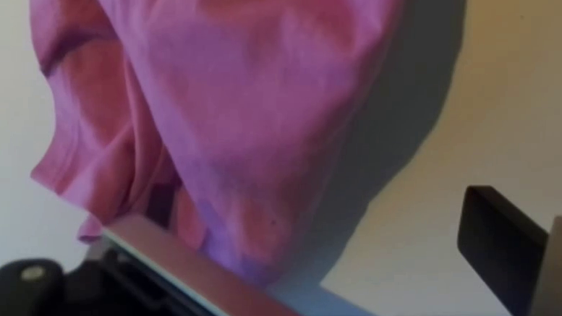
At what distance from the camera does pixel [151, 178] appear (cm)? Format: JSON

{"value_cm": 18.4}

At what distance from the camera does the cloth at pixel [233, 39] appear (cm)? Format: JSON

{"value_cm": 14.2}

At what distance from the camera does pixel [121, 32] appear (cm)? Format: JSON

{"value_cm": 16.4}

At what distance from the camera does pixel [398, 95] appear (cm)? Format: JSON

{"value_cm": 18.4}

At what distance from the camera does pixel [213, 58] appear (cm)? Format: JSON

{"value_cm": 14.5}

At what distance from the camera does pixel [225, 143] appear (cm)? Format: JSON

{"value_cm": 14.8}

